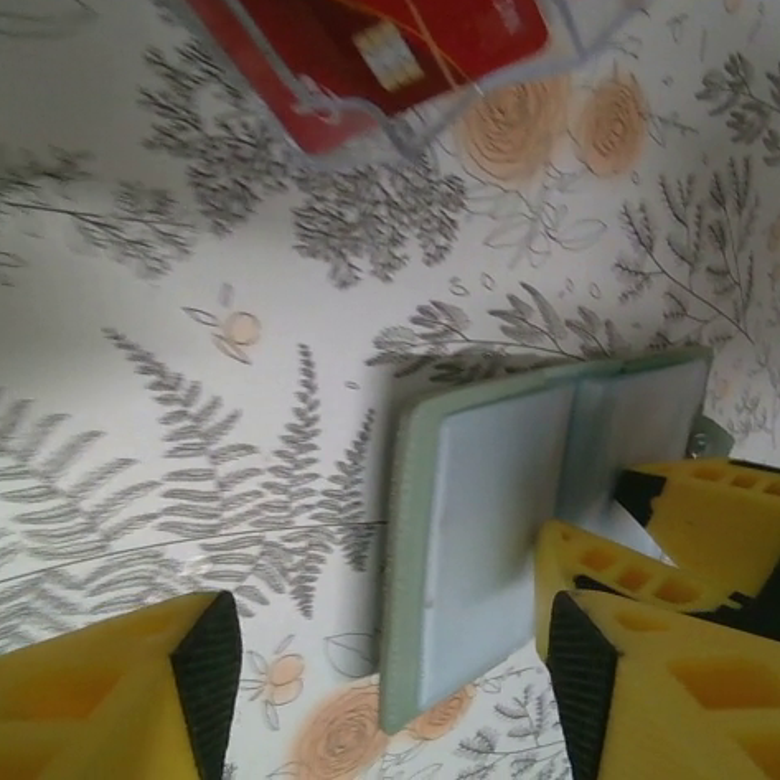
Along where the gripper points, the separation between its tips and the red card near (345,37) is 56 mm.
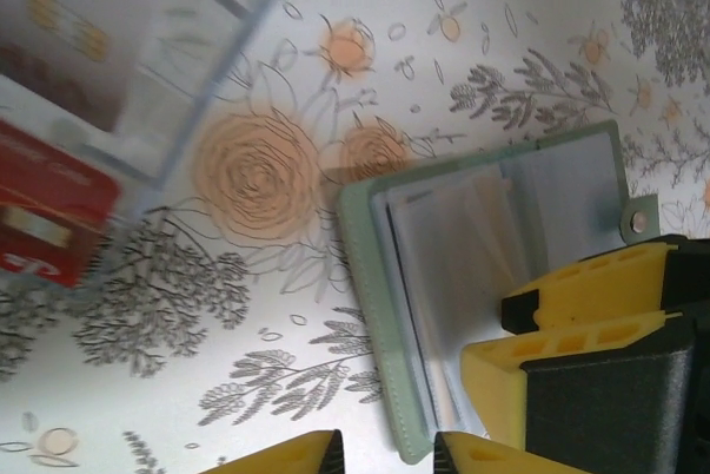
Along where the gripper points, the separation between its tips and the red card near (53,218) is 16 mm.
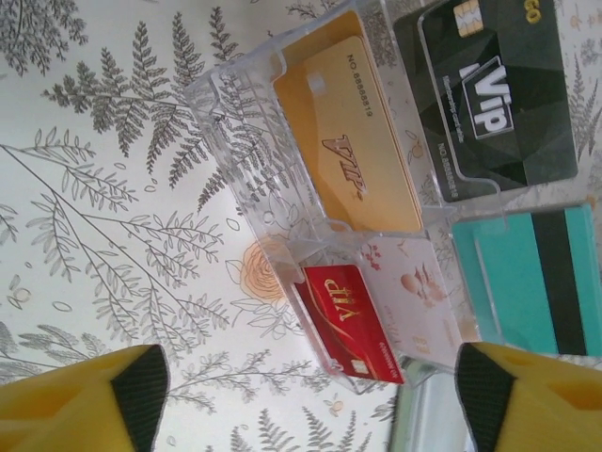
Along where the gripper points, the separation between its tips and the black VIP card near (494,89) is 92 mm.
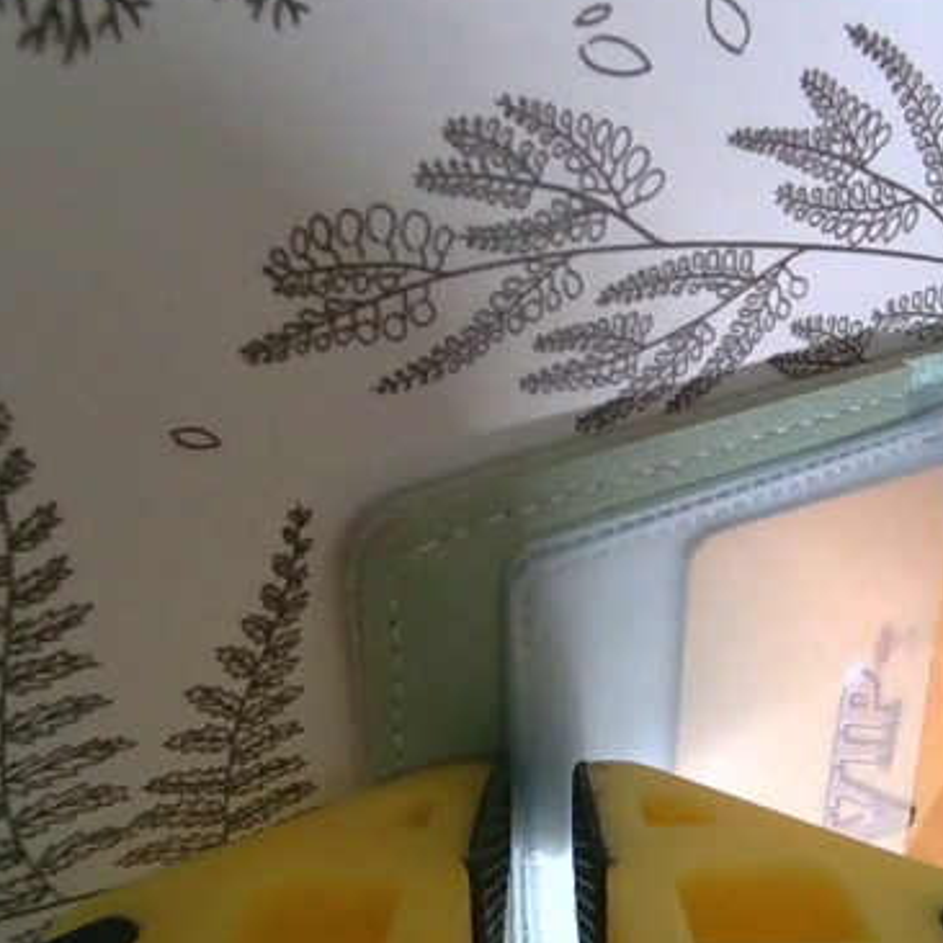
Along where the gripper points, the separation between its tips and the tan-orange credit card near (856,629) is 17 mm.
